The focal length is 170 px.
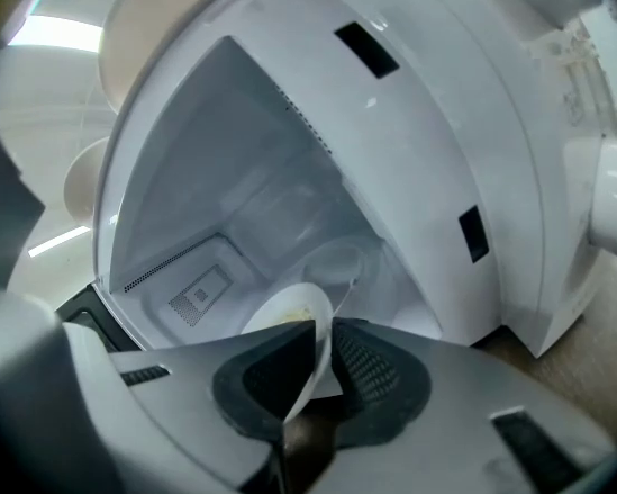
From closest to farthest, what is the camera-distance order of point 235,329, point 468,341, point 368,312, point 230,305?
point 468,341 < point 368,312 < point 235,329 < point 230,305

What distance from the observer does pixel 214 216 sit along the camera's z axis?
0.926 ft

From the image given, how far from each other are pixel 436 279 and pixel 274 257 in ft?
1.150

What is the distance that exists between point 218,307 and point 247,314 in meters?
0.056

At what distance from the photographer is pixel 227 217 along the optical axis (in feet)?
1.088

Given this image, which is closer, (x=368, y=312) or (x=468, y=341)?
(x=468, y=341)

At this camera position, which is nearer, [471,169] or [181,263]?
[471,169]

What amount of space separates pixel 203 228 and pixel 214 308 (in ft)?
0.473

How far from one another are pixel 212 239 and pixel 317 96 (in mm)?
355

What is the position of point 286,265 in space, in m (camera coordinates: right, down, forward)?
(-0.052, 0.041, 0.388)

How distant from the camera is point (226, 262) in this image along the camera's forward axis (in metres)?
0.352

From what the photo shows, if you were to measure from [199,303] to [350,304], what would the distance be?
0.262 meters

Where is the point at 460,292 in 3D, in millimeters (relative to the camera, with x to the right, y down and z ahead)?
(68, 22, 59)

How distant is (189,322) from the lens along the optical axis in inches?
9.19

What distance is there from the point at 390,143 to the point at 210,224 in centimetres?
32.4

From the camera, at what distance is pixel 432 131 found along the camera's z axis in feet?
0.125

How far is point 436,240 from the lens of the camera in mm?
53

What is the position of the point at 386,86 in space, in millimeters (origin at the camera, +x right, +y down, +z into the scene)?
(23, -49, 36)

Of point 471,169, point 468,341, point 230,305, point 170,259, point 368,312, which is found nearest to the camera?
point 471,169

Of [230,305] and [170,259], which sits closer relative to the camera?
[170,259]

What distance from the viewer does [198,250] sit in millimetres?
294

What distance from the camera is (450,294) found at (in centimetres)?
6.0

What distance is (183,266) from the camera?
10.19 inches
